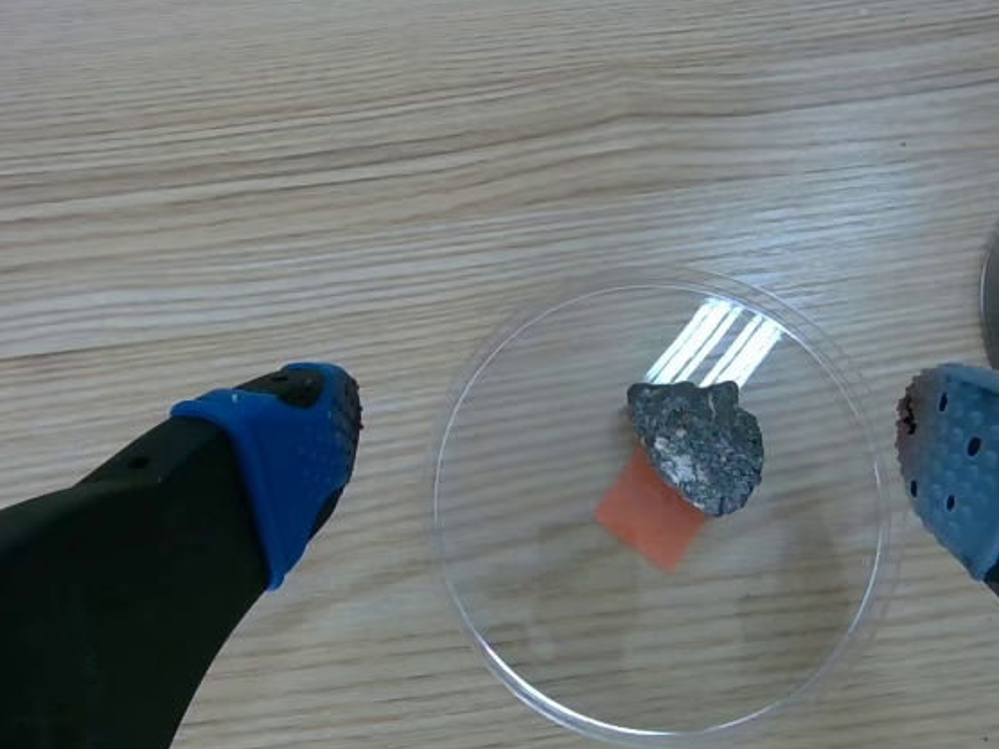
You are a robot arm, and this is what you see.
width of the grey stone seen at column 701, row 444:
2.2 cm
the grey stone seen at column 701, row 444 range from camera:
13.3 cm
